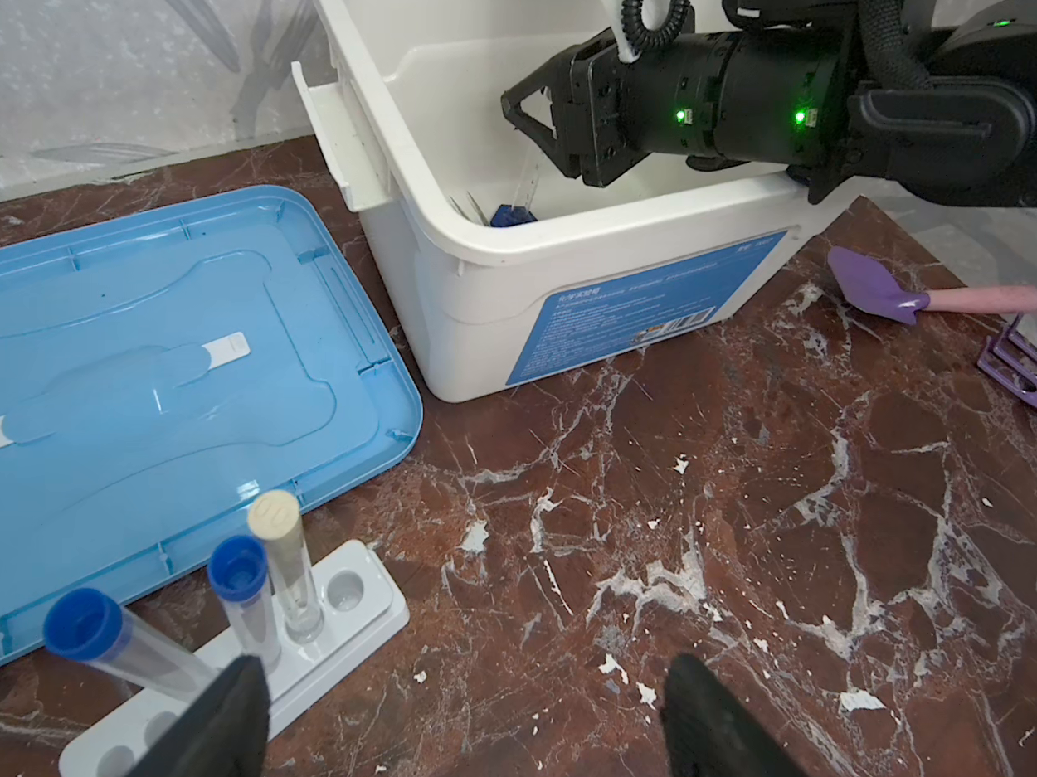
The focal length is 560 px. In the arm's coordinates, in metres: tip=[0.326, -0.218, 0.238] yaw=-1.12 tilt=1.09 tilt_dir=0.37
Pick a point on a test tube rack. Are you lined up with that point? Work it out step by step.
Test tube rack: pixel (362, 597)
Where the gripper would land if it went straight down: (393, 761)
Gap right in the picture ≈ -0.022 m
Gap up in the picture ≈ 0.061 m
Picture right, in the arm's axes = (cos(yaw), sin(yaw)) = (cos(-1.12), sin(-1.12)) = (0.436, -0.900)
Picture up, in the arm's axes = (-sin(yaw), cos(yaw)) = (0.900, 0.436)
Move = gap right × picture right + gap up × picture up = -0.022 × (0.436, -0.900) + 0.061 × (0.900, 0.436) = (0.045, 0.046) m
New position = tip + move = (0.326, -0.218) + (0.045, 0.046) = (0.371, -0.172) m
Distance to move = √(0.045² + 0.046²) = 0.064 m
Lined up (within 0.02 m)? 0.064 ≥ 0.02, so no
